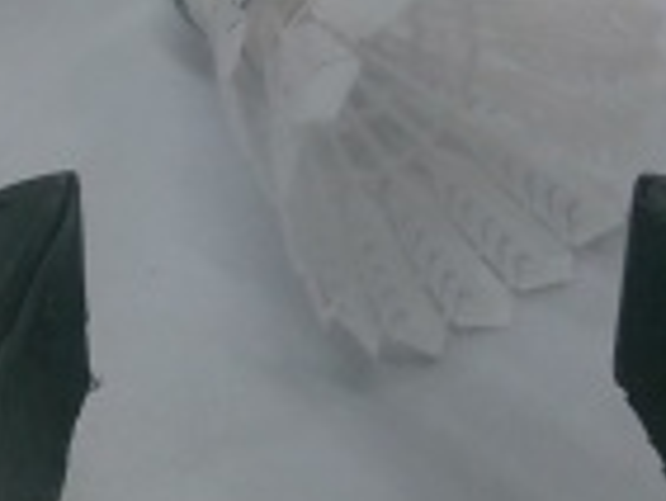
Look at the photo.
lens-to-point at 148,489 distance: 16 cm
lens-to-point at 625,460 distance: 15 cm
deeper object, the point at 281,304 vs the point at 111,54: the point at 111,54
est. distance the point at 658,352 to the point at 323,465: 7 cm
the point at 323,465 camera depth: 16 cm
